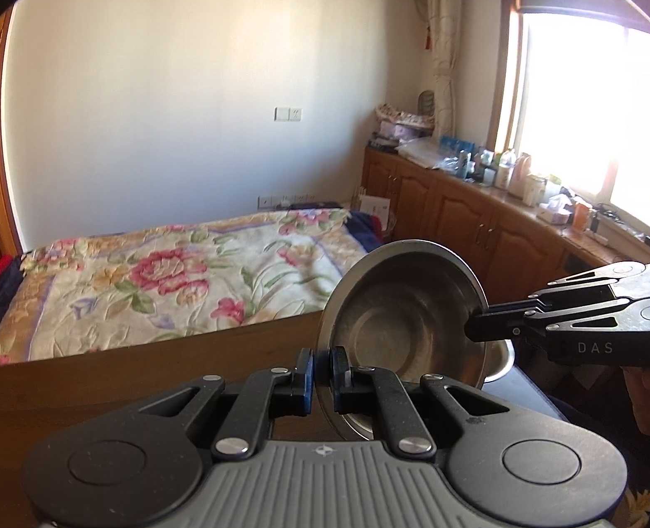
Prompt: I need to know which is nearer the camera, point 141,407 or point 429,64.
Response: Point 141,407.

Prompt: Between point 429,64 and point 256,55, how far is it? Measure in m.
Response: 1.22 m.

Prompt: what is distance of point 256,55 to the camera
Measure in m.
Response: 1.52 m.

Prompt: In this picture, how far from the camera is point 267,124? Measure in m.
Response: 1.77 m.

